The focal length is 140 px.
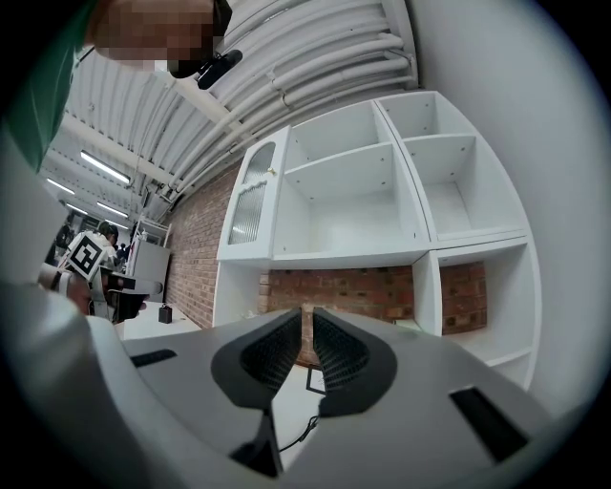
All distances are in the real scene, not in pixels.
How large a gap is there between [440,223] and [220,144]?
2.021m

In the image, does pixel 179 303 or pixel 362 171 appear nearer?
pixel 362 171

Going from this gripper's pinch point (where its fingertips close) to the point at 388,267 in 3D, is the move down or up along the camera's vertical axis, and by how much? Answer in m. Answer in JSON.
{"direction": "down", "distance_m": 0.061}

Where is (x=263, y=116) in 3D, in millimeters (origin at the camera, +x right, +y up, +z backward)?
(-395, 1122, -1048)

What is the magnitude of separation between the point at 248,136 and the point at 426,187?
165.7cm

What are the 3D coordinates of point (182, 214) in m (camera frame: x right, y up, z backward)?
(-2.312, 0.479, -2.169)

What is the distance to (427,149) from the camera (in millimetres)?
333

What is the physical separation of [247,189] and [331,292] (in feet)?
1.942

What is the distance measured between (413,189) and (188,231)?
2417 mm

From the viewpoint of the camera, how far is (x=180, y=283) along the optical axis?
56.99 inches

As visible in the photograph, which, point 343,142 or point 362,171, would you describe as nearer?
point 362,171

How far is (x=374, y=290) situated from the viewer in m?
0.544

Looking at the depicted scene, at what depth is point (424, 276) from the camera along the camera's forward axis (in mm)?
294

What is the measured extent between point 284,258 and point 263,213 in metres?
0.180

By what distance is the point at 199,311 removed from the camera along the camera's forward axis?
109.2cm

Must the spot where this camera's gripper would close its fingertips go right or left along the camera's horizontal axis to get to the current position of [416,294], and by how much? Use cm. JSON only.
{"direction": "right", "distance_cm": 35.0}

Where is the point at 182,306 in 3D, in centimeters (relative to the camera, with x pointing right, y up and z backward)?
(-146.6, -77.7, -129.7)

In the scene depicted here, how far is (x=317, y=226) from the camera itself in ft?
2.205

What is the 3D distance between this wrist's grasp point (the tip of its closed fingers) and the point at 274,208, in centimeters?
40.0

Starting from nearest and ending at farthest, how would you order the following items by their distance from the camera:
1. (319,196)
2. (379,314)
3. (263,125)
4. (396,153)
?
1. (396,153)
2. (379,314)
3. (319,196)
4. (263,125)

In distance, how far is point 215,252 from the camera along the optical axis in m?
1.180

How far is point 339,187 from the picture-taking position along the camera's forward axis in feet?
1.906

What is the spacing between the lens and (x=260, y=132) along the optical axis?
121.7 cm

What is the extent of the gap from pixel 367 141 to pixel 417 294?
738mm

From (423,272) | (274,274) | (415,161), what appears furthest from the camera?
(274,274)

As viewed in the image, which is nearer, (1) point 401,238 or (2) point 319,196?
(1) point 401,238

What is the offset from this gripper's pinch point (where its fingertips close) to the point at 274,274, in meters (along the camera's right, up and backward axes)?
(-0.179, -0.142, -0.687)
